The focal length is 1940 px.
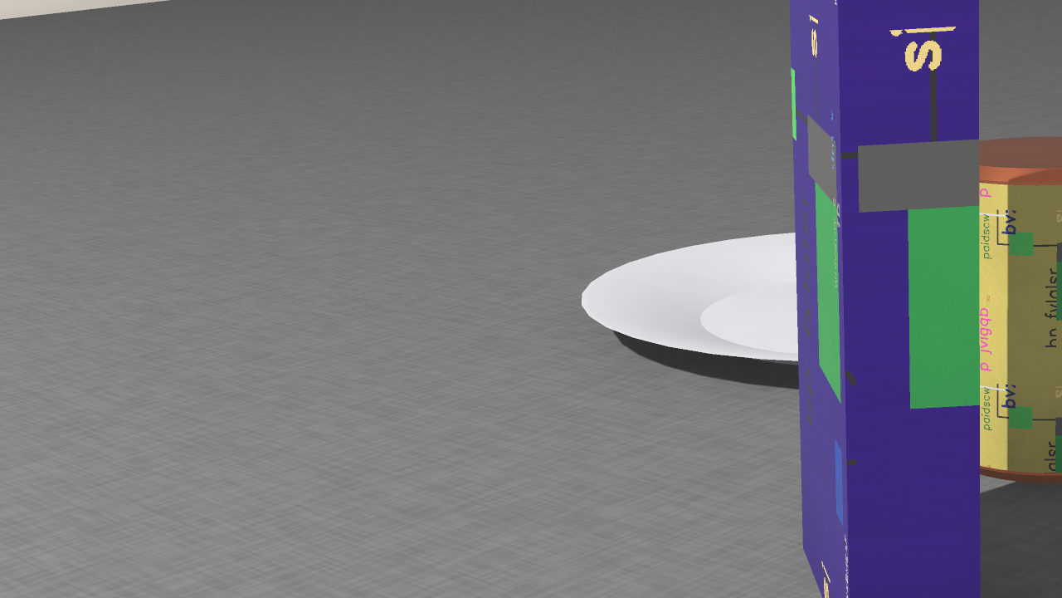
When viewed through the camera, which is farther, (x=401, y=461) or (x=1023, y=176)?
(x=401, y=461)

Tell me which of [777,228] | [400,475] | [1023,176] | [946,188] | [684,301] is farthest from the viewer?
[777,228]

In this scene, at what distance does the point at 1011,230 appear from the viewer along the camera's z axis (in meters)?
0.648

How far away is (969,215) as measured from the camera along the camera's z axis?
0.499 meters

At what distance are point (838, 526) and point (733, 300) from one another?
40.2cm

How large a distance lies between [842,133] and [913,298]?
48 millimetres

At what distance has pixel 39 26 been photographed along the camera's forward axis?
2.804 meters

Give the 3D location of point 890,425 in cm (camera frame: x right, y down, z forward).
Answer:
(9.5, 3.3, 51.2)

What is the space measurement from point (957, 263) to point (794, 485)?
194 mm

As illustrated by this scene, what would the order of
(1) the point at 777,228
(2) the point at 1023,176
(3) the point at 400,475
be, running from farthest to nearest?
(1) the point at 777,228, (3) the point at 400,475, (2) the point at 1023,176

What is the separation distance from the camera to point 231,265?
1098 mm

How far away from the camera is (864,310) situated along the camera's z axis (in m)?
0.505

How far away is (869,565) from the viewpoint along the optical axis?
52.1 cm

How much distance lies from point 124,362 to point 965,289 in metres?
0.499

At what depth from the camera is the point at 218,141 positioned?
1.575 metres

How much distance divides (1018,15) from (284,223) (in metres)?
1.230

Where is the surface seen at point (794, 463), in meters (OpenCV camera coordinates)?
(0.096, 0.060, 0.704)

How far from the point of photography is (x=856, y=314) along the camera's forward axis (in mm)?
505

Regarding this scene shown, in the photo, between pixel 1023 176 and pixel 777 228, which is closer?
pixel 1023 176

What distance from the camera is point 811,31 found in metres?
0.535

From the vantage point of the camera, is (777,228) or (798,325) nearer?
(798,325)

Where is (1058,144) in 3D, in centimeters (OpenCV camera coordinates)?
(18.7, -5.5, 68.6)

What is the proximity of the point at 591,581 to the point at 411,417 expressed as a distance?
0.656 feet
